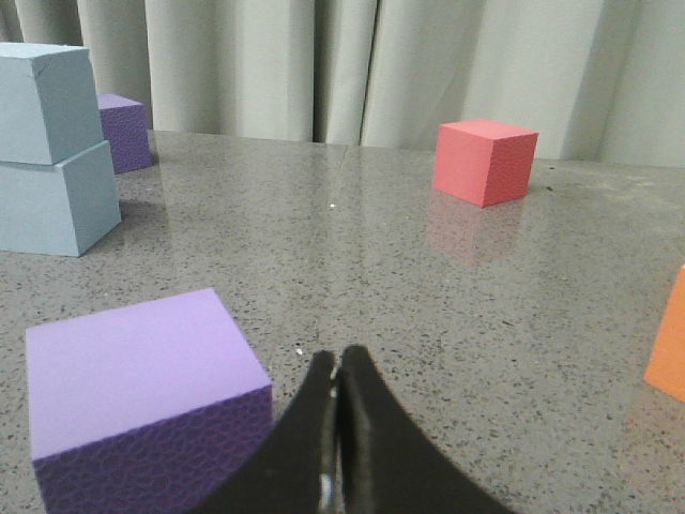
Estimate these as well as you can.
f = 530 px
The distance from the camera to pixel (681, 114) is 588 mm.
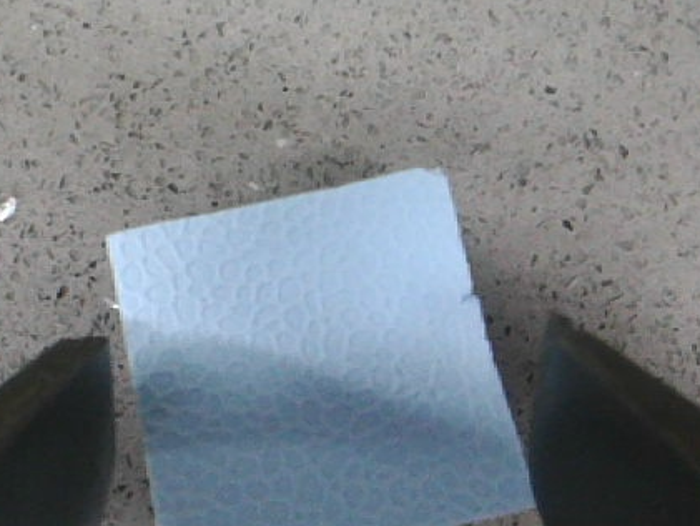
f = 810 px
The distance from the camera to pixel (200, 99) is 202 mm.
